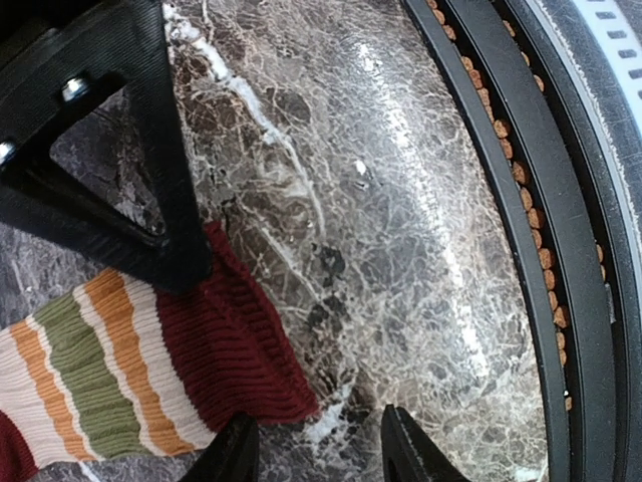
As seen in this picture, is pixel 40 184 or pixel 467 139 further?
pixel 467 139

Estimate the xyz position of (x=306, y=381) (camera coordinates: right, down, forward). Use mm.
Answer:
(-2, 46, 109)

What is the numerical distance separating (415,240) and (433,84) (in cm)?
5.7

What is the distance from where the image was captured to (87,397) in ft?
0.368

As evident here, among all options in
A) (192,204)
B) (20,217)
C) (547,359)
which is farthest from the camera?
(547,359)

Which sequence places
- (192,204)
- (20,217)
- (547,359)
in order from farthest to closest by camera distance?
1. (547,359)
2. (192,204)
3. (20,217)

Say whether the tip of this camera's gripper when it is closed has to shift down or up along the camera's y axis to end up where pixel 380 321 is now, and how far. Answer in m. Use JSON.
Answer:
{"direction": "up", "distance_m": 0.028}

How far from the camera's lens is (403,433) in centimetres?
7.4

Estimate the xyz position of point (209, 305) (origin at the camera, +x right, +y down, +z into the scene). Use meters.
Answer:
(-0.033, 0.020, 0.107)

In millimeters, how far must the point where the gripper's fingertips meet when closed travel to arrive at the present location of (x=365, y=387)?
24

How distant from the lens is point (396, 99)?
111 mm

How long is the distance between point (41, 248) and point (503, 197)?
0.190 m

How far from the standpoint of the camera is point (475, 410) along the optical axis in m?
0.107

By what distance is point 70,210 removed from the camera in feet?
0.225

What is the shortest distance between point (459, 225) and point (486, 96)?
54 mm

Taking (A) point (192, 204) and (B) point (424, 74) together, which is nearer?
(A) point (192, 204)

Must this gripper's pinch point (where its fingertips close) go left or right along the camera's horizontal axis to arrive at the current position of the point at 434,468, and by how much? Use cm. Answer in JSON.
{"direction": "right", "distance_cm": 2.4}

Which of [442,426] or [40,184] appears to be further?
[442,426]

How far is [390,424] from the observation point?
80mm

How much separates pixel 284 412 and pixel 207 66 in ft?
0.422

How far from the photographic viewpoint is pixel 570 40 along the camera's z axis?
103 millimetres

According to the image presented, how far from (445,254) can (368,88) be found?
0.207 ft

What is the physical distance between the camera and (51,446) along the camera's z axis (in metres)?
0.115

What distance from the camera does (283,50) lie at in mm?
115

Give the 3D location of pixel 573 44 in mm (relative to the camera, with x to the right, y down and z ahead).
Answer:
(114, -86, 103)

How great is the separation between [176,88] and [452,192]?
0.360 feet

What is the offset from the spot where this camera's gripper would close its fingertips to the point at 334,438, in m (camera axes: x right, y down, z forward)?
(0.005, 0.017, 0.018)
